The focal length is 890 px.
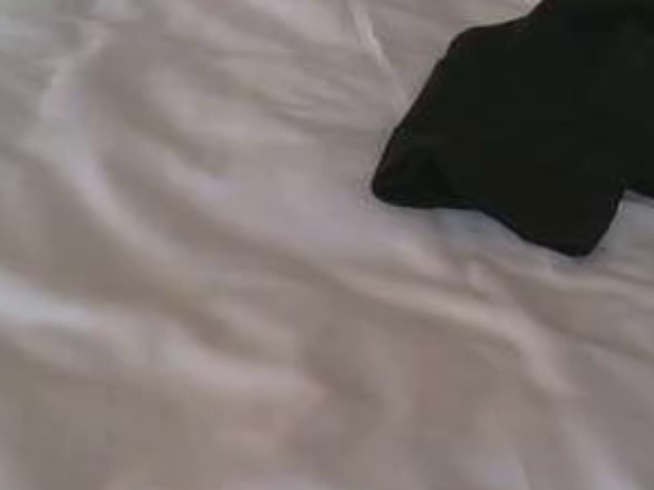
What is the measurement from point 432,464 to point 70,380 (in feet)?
0.417

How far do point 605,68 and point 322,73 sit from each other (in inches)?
6.82

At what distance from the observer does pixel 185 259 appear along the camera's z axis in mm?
379

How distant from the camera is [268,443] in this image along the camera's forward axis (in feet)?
0.879

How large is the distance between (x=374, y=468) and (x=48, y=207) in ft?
0.763

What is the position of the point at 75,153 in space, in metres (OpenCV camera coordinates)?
(-0.130, -0.046, 0.475)

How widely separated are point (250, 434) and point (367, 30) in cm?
44.0

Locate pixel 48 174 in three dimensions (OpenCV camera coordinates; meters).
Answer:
(-0.137, -0.034, 0.454)

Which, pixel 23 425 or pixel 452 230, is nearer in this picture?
pixel 23 425

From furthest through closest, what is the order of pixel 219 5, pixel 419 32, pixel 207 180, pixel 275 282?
pixel 219 5 > pixel 419 32 > pixel 207 180 > pixel 275 282

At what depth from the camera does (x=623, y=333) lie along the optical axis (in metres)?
0.328

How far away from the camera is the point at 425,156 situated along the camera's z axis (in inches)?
16.36

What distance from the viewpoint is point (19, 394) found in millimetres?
294

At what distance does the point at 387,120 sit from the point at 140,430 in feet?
0.884

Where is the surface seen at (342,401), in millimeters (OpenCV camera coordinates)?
(5, 51, 286)

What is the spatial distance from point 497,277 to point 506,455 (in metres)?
0.115

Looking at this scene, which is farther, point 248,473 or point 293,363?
point 293,363

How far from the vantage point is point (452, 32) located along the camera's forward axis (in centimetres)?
65.4

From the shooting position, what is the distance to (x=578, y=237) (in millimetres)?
387

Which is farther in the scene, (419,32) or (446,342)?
(419,32)

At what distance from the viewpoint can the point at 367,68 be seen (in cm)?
58.0

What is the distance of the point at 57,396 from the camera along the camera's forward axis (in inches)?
11.55

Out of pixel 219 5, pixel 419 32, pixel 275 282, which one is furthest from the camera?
pixel 219 5
